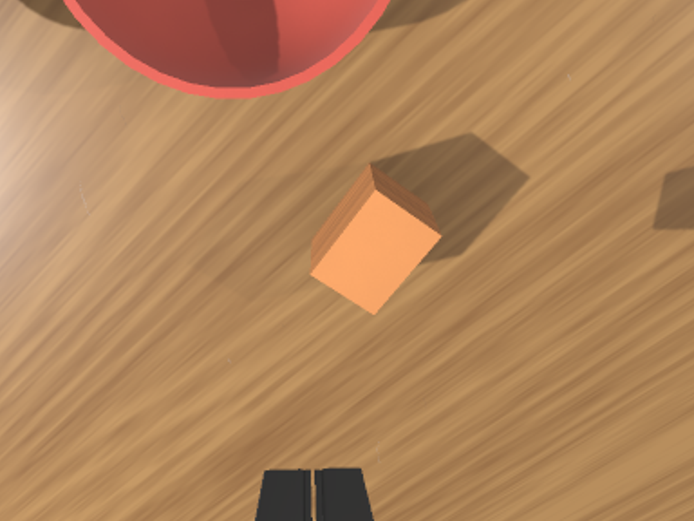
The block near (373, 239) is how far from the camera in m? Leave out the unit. 0.21
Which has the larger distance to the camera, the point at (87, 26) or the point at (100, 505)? point at (100, 505)
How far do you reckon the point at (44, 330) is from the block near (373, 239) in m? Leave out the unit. 0.15
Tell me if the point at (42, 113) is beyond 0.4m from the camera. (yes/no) no
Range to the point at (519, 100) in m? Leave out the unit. 0.23
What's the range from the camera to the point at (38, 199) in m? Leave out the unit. 0.24
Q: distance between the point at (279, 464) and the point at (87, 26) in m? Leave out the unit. 0.21
